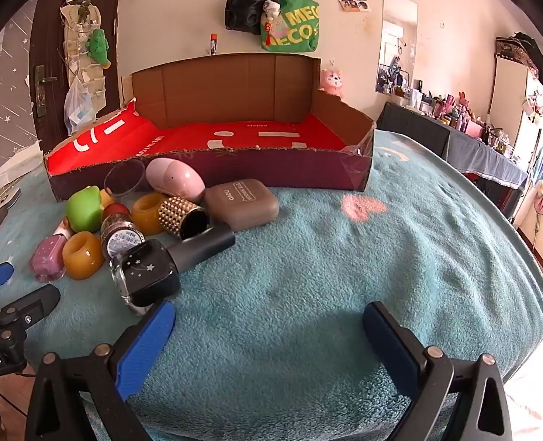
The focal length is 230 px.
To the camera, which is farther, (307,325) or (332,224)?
(332,224)

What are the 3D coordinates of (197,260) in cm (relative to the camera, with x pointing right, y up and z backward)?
(-4.2, -2.2, -12.1)

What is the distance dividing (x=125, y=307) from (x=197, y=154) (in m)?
0.12

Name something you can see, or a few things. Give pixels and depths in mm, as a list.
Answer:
- black nail polish bottle (150, 274): 97 mm
- grey case (244, 204): 153 mm
- pale pink egg-shaped gadget (176, 178): 147 mm
- cut-down cardboard box (231, 167): 181 mm
- teal fleece blanket (305, 263): 132 mm
- gold studded cuff (183, 215): 131 mm

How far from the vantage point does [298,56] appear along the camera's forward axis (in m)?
0.32

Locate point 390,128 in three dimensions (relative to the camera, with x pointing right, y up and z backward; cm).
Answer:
(77.8, 62.1, -125.1)

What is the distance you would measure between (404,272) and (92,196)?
0.774 feet

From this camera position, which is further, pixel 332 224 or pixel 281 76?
pixel 281 76

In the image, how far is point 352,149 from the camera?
0.553ft

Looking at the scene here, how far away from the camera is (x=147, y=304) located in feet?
0.31

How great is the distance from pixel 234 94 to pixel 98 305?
0.39m

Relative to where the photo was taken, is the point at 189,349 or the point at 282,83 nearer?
the point at 189,349

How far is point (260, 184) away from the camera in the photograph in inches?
6.87

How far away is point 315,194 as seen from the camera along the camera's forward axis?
0.20 meters

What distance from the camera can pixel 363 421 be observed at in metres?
0.06

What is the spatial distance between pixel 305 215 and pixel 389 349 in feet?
0.38

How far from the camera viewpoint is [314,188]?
8.12 inches

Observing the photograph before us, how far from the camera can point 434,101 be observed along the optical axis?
1117mm
